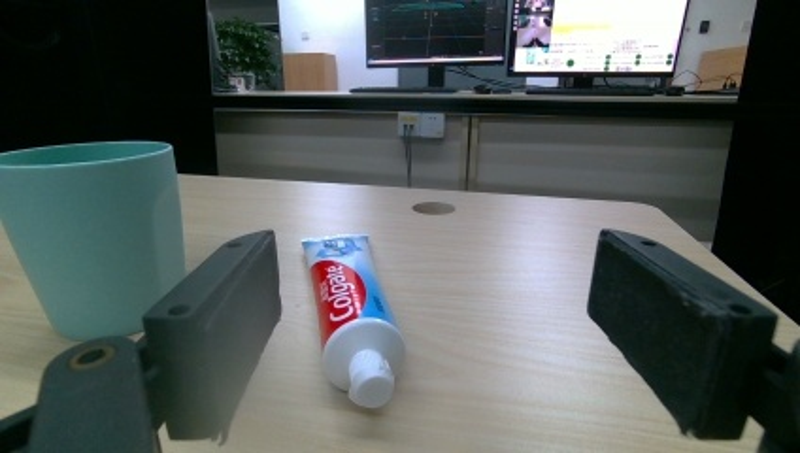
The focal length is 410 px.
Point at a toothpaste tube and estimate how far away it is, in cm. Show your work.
Pixel: (359, 333)
Edge pixels: (320, 326), (390, 315)
Apparent span = √((390 − 320)² + (326 − 315)²) = 71 px
True span ≈ 3.4 cm
Distance from the camera = focal length × true span / apparent span = 410 × 3.4 / 71 = 19.6 cm
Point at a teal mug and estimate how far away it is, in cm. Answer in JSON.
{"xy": [89, 199], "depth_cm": 19.9}
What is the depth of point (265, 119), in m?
1.608
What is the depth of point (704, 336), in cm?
6.2
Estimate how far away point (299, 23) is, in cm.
280.9
